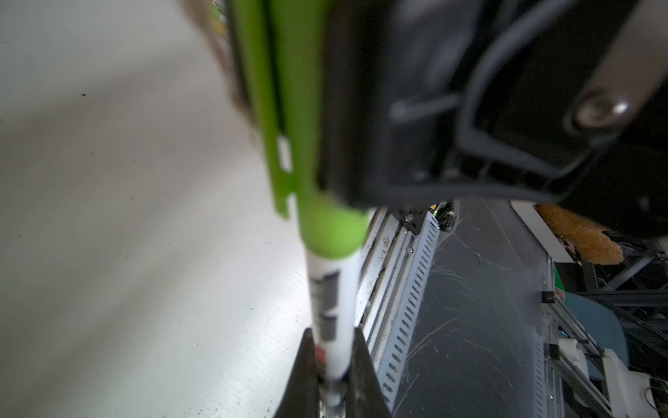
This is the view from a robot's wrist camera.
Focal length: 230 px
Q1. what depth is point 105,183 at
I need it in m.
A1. 0.202 m

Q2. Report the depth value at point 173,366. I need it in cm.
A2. 19.4 cm

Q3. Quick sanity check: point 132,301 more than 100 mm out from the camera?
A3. yes

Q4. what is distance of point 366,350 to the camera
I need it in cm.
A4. 7.8 cm

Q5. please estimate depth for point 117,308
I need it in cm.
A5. 18.6 cm

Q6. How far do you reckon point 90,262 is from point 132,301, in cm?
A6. 4.2 cm

